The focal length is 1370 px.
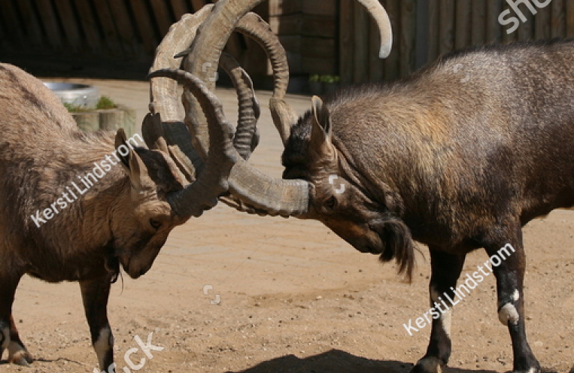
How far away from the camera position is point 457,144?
710 centimetres

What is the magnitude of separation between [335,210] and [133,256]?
1.04m

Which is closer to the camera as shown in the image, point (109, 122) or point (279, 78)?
point (279, 78)

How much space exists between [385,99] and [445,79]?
15.9 inches

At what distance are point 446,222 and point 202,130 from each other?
1.39 m

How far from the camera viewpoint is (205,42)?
651 cm

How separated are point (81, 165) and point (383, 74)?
418 inches

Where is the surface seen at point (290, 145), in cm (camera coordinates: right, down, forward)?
(2, -21, 696)

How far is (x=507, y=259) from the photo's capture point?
7.20m

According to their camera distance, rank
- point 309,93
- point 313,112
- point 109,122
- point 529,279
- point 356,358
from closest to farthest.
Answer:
point 313,112 < point 356,358 < point 529,279 < point 109,122 < point 309,93

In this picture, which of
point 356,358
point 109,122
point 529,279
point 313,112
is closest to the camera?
point 313,112

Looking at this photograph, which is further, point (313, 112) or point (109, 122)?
point (109, 122)

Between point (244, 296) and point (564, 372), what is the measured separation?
7.85ft

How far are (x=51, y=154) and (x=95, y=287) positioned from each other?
74cm

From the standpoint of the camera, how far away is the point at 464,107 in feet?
23.8

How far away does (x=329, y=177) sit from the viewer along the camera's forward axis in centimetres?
682

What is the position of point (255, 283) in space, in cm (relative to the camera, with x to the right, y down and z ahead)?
(-22, 67, 953)

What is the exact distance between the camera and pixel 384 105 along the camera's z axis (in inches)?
284

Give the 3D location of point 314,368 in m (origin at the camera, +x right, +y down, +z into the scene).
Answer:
(0.16, 1.05, 7.84)

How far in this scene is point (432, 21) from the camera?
56.0ft

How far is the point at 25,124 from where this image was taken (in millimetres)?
7504

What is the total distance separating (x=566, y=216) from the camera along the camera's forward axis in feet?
38.1

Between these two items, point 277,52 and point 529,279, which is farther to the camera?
point 529,279
